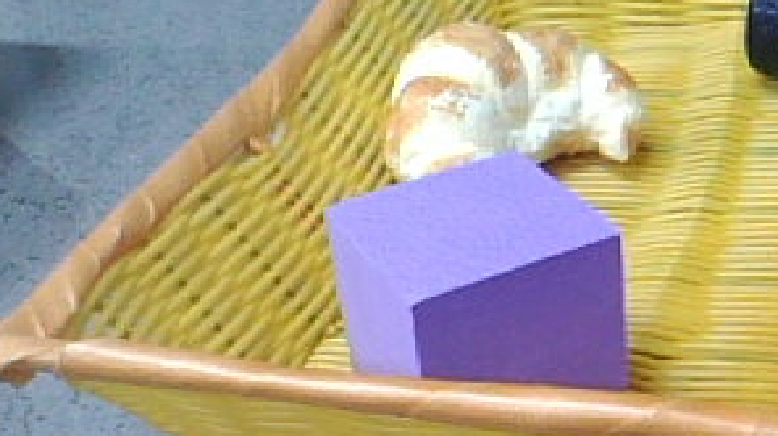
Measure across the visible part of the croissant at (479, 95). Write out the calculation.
True size ≈ 9.1 cm
Edge pixels: (393, 103), (634, 82)
Size in the image = √((634 - 393)² + (103 - 82)²) = 242 px
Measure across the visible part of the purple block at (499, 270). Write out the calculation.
True size ≈ 7.5 cm
Edge pixels: (337, 270), (621, 270)
Size in the image = 621 - 337 = 284 px
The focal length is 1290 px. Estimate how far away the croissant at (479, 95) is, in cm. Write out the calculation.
Depth = focal length × true size / size in the image = 1290 × 9.1 / 242 = 48.5 cm
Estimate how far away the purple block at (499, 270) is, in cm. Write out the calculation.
Depth = focal length × true size / size in the image = 1290 × 7.5 / 284 = 34.1 cm
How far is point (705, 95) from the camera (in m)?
0.53
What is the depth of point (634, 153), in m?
0.50
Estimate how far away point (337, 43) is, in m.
0.48
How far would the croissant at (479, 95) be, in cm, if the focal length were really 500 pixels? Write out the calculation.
Depth = focal length × true size / size in the image = 500 × 9.1 / 242 = 18.8 cm
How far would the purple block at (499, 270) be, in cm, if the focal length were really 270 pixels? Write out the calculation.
Depth = focal length × true size / size in the image = 270 × 7.5 / 284 = 7.1 cm
